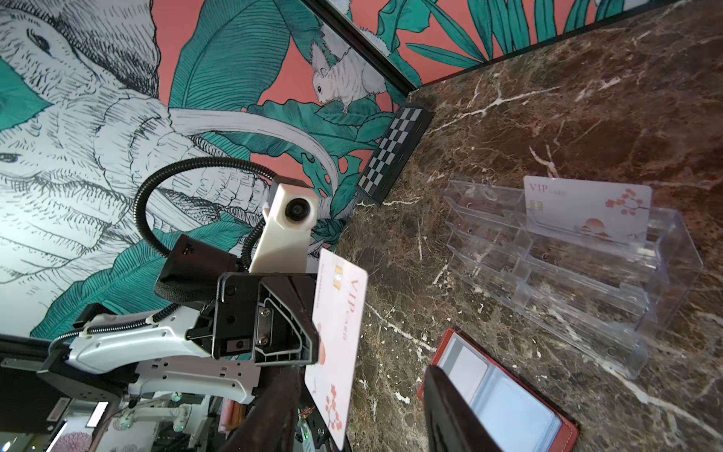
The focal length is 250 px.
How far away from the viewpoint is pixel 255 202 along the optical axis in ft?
2.365

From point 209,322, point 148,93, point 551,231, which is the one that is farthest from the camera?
point 148,93

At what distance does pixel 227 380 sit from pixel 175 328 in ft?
0.649

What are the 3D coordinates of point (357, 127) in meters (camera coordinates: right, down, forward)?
(-0.003, -0.299, 0.771)

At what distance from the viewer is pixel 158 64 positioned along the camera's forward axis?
56.5cm

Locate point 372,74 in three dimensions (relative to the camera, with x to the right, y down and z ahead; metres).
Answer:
(0.044, -0.436, 0.751)

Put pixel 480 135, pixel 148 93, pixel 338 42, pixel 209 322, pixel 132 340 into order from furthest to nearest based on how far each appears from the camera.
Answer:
1. pixel 338 42
2. pixel 148 93
3. pixel 480 135
4. pixel 132 340
5. pixel 209 322

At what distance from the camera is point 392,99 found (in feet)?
2.596

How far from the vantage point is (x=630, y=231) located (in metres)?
0.181

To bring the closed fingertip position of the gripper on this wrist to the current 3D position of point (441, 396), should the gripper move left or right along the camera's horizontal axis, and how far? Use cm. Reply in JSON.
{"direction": "right", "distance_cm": 2.3}

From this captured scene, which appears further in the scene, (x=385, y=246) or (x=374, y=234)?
(x=374, y=234)

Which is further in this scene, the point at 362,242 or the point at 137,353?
the point at 362,242

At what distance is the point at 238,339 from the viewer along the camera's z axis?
0.211 meters

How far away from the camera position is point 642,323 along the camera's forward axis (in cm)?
21.8

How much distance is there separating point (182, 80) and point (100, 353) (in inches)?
21.57

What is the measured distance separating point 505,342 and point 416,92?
63.9 cm

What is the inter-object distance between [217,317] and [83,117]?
655mm

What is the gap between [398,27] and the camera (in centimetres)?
59.3

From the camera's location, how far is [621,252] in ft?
0.628

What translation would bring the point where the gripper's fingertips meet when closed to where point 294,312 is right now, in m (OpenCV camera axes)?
(-0.044, 0.000, 0.077)

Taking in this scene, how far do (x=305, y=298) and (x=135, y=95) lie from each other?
2.218 ft

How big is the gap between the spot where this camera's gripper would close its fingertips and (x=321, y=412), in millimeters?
68

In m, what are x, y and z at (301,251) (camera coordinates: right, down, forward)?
(-0.053, 0.017, 0.236)

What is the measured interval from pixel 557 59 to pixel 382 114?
47.8cm

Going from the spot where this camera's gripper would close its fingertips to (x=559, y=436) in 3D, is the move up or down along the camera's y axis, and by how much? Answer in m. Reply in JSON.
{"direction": "down", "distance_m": 0.123}

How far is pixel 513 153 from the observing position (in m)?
0.387

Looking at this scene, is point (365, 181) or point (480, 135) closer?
point (480, 135)
